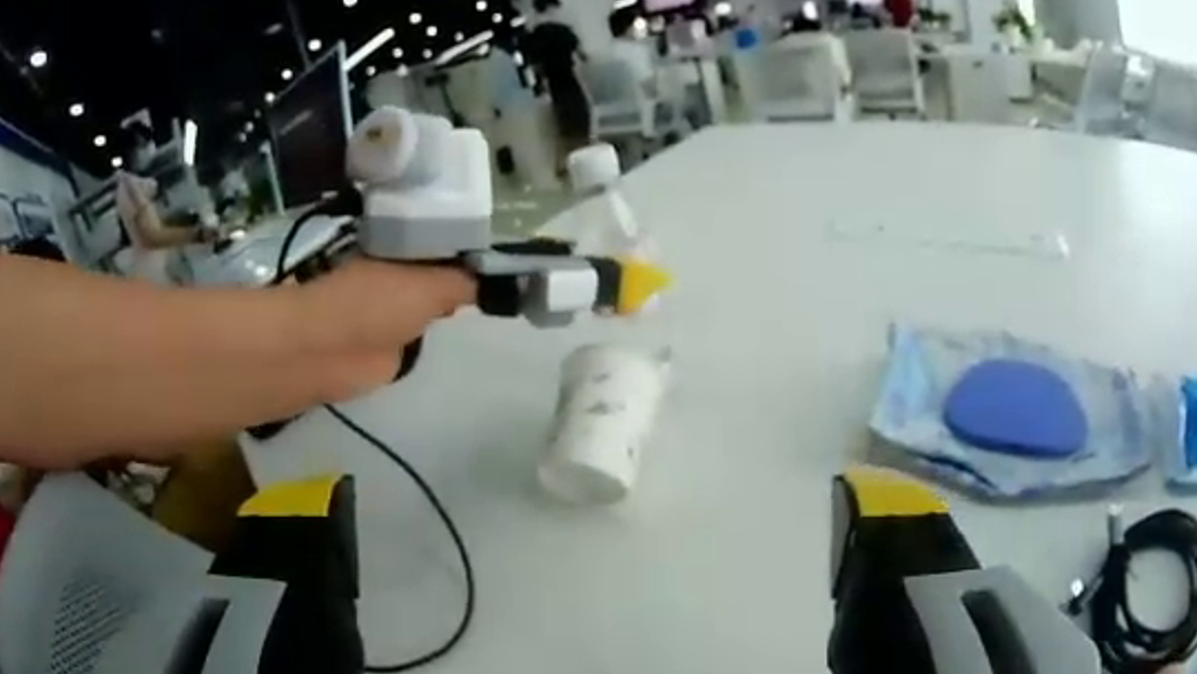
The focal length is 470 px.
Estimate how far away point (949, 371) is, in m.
0.240
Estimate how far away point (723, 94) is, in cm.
361.2
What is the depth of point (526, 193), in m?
4.204
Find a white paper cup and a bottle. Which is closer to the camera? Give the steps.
White paper cup: pixel (601, 415), depth ≈ 25.6 cm
Bottle: pixel (597, 209), depth ≈ 31.3 cm
Depths: 25.6 < 31.3
Closer: white paper cup
